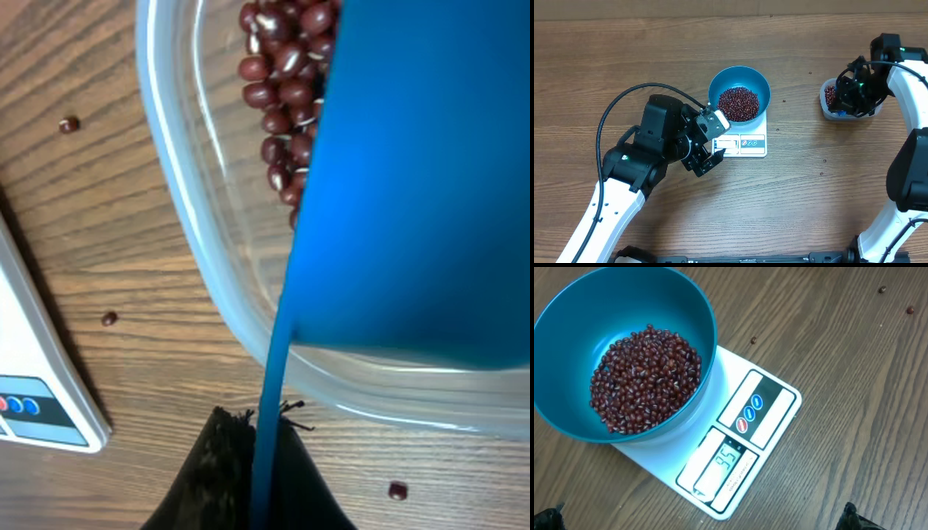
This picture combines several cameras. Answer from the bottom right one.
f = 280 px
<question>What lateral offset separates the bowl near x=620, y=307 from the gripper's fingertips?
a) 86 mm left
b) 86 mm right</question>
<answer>a)</answer>
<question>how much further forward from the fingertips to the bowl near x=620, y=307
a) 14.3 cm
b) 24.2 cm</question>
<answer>b)</answer>
